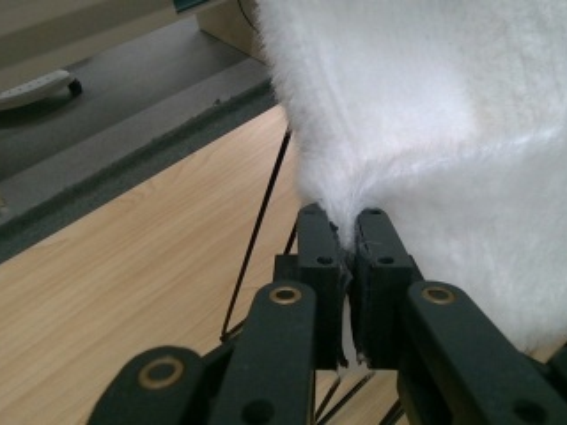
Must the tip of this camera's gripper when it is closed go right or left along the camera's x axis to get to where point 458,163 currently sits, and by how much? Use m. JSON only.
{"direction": "right", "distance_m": 0.035}

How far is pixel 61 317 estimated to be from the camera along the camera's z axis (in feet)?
1.06

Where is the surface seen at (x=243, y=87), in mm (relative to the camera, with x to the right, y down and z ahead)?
(-163, -517, 1600)

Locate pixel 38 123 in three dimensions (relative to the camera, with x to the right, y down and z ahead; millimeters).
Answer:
(-960, -351, 1541)

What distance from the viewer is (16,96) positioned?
148.0 cm

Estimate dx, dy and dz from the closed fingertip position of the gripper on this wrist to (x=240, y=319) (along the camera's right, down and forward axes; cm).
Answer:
(-4.9, 7.8, 19.5)

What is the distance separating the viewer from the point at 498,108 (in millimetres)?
107

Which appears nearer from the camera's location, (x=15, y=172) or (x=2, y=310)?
(x=2, y=310)

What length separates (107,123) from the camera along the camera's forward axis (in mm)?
1507

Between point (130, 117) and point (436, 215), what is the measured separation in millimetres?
1581

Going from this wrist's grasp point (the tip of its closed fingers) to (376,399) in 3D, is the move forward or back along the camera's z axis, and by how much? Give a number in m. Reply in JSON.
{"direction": "forward", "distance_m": 0.149}

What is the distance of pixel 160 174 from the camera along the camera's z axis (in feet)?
1.41

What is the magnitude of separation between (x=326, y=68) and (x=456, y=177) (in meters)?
0.05

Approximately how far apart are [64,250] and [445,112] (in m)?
0.37

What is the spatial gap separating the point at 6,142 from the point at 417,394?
1786 millimetres

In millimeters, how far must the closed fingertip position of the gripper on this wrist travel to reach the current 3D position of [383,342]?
40

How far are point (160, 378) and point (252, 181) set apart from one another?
35.9 centimetres

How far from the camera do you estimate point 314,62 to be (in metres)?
0.10

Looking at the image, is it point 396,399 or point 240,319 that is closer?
point 396,399

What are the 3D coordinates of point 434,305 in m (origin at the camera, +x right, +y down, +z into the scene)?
(0.026, 0.016, 0.064)

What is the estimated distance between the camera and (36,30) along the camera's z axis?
1.07 metres

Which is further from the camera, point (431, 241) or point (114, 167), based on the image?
point (114, 167)

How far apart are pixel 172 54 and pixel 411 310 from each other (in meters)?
1.99

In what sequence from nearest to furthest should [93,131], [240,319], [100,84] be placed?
[240,319] → [93,131] → [100,84]

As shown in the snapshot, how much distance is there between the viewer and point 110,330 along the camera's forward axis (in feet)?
1.03

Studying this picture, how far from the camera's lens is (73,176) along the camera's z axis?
132.8 centimetres

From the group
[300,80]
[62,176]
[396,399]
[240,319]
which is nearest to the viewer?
[300,80]
